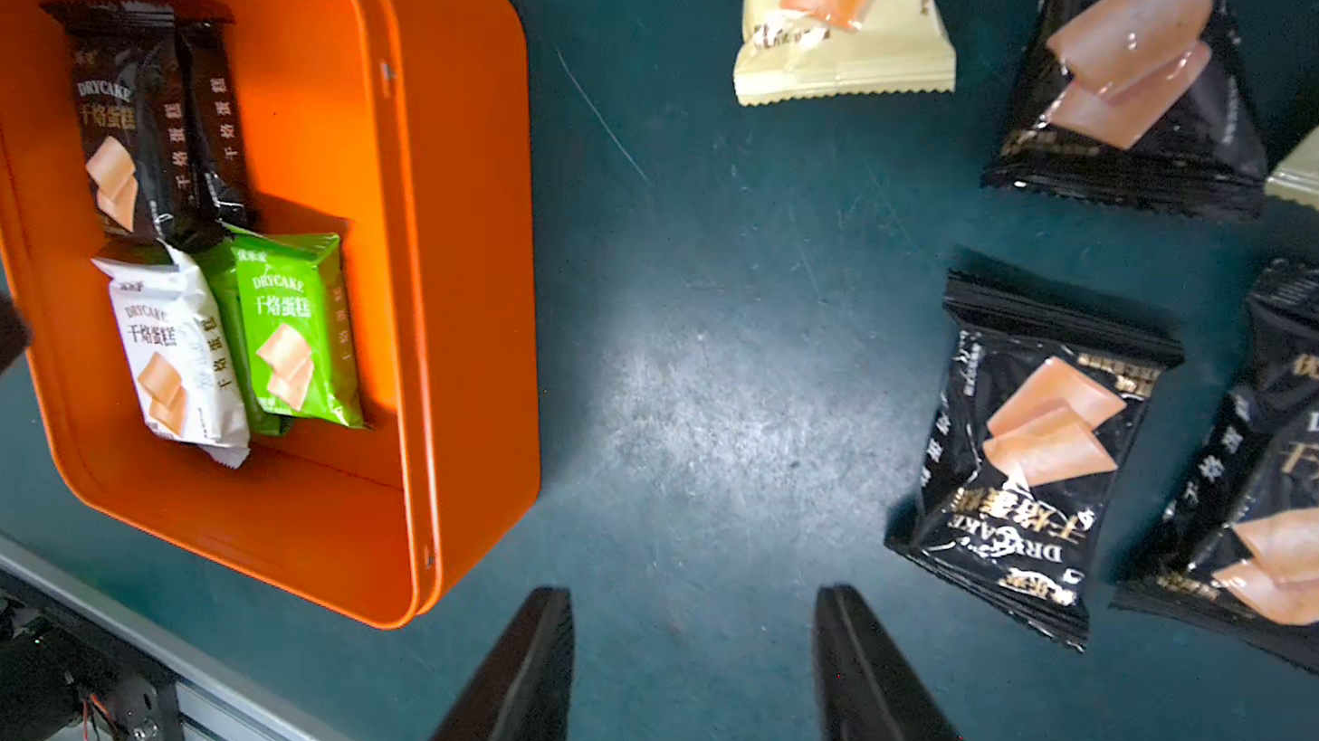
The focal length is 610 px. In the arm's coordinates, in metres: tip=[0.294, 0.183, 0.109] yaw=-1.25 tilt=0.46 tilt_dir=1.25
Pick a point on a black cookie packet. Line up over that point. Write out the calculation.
Black cookie packet: at (119, 30)
Going straight down, the gripper lands at: (808, 400)
Gap right in the picture ~ -0.247 m
Gap up in the picture ~ 0.110 m
Picture right, in the arm's axes = (cos(yaw), sin(yaw)) = (cos(-1.25), sin(-1.25)) = (0.315, -0.949)
Picture up, in the arm's axes = (-sin(yaw), cos(yaw)) = (0.949, 0.315)
Move = gap right * picture right + gap up * picture up = -0.247 * (0.315, -0.949) + 0.110 * (0.949, 0.315) = (0.027, 0.269) m
Goal = tip + move = (0.294, 0.183) + (0.027, 0.269) = (0.321, 0.452) m
Length of the move = sqrt(0.027**2 + 0.269**2) = 0.270 m
Lined up before moving (within 0.02 m)? 0.270 >= 0.02, so no
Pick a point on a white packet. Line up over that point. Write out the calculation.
White packet: at (161, 298)
Going straight down, the gripper lands at: (808, 400)
Gap right in the picture ~ -0.240 m
Gap up in the picture ~ 0.019 m
Picture right, in the arm's axes = (cos(yaw), sin(yaw)) = (cos(-1.25), sin(-1.25)) = (0.315, -0.949)
Picture up, in the arm's axes = (-sin(yaw), cos(yaw)) = (0.949, 0.315)
Move = gap right * picture right + gap up * picture up = -0.240 * (0.315, -0.949) + 0.019 * (0.949, 0.315) = (-0.058, 0.234) m
Goal = tip + move = (0.294, 0.183) + (-0.058, 0.234) = (0.236, 0.417) m
Length of the move = sqrt((-0.058)**2 + 0.234**2) = 0.241 m
Lined up before moving (within 0.02 m)? 0.241 >= 0.02, so no
